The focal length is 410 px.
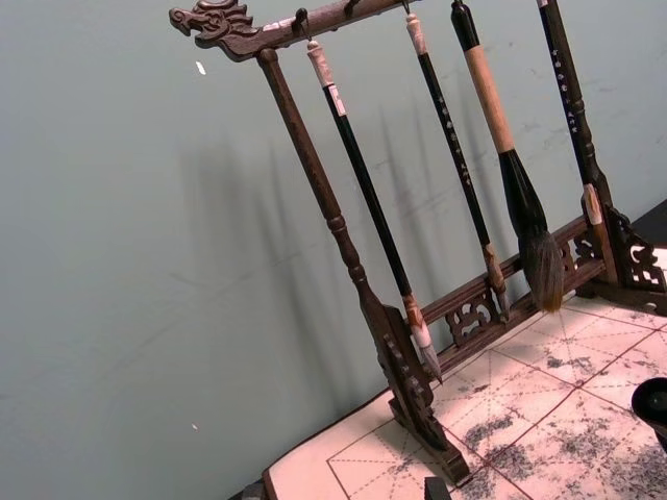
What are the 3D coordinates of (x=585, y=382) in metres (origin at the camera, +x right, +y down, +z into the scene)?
(0.182, 0.101, 0.296)

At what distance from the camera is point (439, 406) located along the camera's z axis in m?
0.328

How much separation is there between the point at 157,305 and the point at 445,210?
28.8 cm

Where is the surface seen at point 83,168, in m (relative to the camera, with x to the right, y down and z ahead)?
(-0.197, -0.059, 0.320)

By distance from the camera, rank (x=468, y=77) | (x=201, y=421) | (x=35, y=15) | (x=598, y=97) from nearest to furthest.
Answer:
1. (x=35, y=15)
2. (x=201, y=421)
3. (x=468, y=77)
4. (x=598, y=97)

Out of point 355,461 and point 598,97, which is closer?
point 355,461

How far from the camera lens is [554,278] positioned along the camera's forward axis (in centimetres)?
31.6

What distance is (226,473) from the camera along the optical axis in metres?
0.381

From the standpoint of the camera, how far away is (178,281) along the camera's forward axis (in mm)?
352

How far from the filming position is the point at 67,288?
32.5 centimetres

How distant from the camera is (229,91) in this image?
34.7 cm

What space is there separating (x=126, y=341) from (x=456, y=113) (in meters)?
0.375

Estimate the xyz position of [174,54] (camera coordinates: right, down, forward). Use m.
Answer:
(-0.130, -0.154, 0.331)

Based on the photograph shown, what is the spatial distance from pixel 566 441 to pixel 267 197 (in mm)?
289

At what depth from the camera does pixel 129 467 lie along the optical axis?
0.356m

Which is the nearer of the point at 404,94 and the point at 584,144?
the point at 584,144

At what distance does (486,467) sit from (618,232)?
22.3 cm

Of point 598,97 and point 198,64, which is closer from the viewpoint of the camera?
point 198,64

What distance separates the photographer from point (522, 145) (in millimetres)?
444

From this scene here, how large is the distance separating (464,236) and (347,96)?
0.613 feet

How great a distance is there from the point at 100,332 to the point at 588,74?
563 mm

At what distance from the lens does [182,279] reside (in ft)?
1.156

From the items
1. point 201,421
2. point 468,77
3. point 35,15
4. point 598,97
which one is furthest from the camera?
point 598,97
